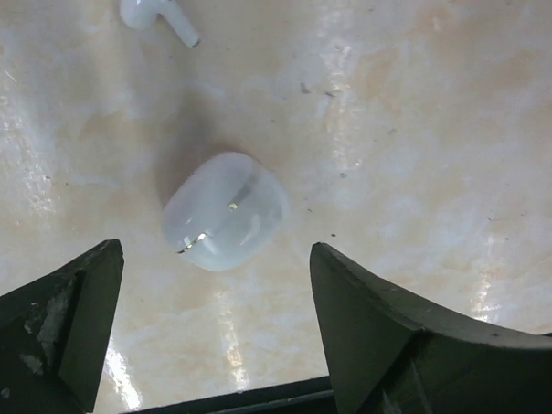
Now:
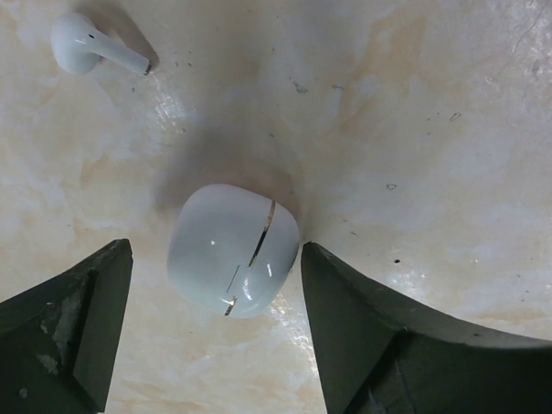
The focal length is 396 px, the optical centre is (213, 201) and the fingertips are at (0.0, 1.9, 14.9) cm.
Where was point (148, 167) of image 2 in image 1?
[159, 129]
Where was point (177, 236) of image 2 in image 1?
[178, 204]
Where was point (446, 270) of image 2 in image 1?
[362, 244]
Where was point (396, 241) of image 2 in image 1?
[335, 219]
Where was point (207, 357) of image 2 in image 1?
[150, 326]
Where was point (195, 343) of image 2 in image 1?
[142, 311]
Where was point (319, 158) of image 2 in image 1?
[301, 146]
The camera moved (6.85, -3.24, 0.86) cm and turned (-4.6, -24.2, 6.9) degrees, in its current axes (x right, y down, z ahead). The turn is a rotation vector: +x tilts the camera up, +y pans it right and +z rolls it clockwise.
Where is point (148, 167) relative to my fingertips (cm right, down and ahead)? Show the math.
In image 1: (159, 129)
Lens distortion: small
With the camera's turn undone = (159, 129) rotated by (4.6, 24.2, -6.9) degrees = (319, 90)
Parallax in x = 319 - 148 = 171 px
Pixels from centre = 319 - 213 = 106 px
Depth = (focal length * move right - pixels from centre * move ahead) / parallax = (396 * 6.85 - 106 * 0.86) / 171 = (2712.6 - 91.16) / 171 = 2621.44 / 171 = 15.3 cm
Right of the camera = (x - centre x) * depth / focal length = (148 - 213) * 15.3 / 396 = -2.5 cm
Down from the camera = (y - centre y) * depth / focal length = (167 - 201) * 15.3 / 396 = -1.3 cm
Offset = (right, down, depth) - fingertips = (-2.5, -1.3, 15.3) - (0.0, 1.9, 14.9) = (-2.5, -3.2, 0.4) cm
Between the fingers? no
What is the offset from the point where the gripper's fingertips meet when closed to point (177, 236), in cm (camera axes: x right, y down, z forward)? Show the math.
In image 1: (178, 204)
Lens distortion: small
With the camera's turn undone = (178, 204) rotated by (4.6, 24.2, -6.9) degrees = (349, 165)
Parallax in x = 349 - 177 = 172 px
Pixels from centre = 349 - 213 = 136 px
Depth = (focal length * move right - pixels from centre * move ahead) / parallax = (396 * 6.85 - 136 * 0.86) / 172 = (2712.6 - 116.96) / 172 = 2595.64 / 172 = 15.1 cm
Right of the camera = (x - centre x) * depth / focal length = (177 - 213) * 15.1 / 396 = -1.4 cm
Down from the camera = (y - centre y) * depth / focal length = (236 - 201) * 15.1 / 396 = 1.3 cm
Offset = (right, down, depth) - fingertips = (-1.4, 1.3, 15.1) - (0.0, 1.9, 14.9) = (-1.4, -0.6, 0.2) cm
Between the fingers? maybe
